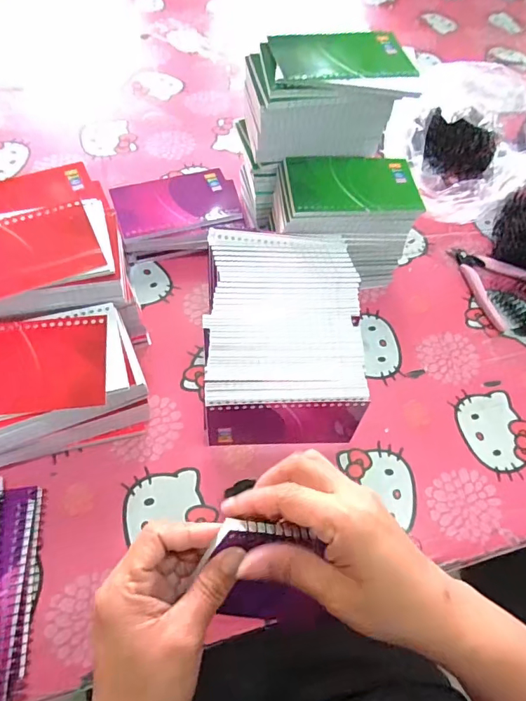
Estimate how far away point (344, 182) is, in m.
0.450
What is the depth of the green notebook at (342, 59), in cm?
42.4
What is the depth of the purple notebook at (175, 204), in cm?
50.4
